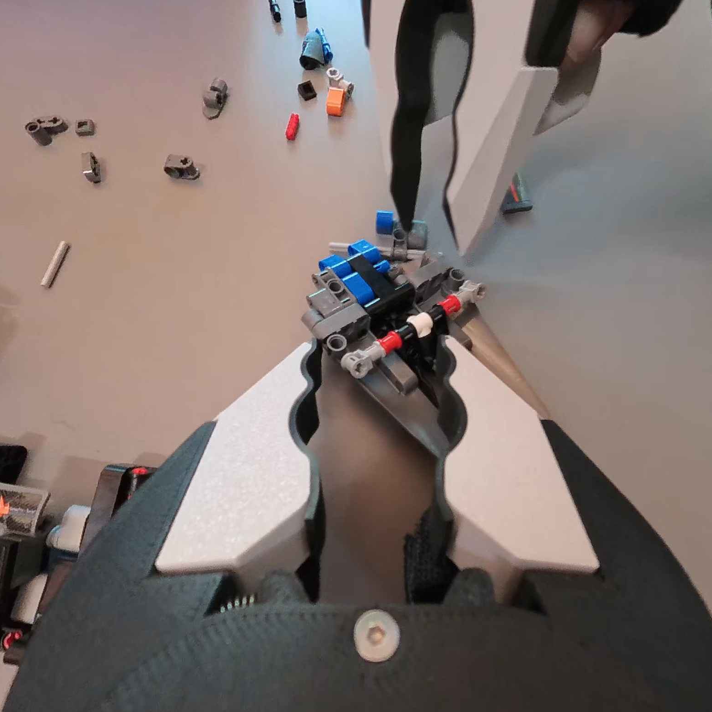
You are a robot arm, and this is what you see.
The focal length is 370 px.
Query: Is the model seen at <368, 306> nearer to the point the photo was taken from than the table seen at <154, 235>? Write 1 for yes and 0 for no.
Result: 1
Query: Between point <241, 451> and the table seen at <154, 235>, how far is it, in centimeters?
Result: 15.4 cm
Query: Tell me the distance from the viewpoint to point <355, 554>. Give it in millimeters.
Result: 139 mm
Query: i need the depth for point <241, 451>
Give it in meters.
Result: 0.084 m
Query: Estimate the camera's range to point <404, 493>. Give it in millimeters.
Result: 146 mm
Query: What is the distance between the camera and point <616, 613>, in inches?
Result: 2.0 in
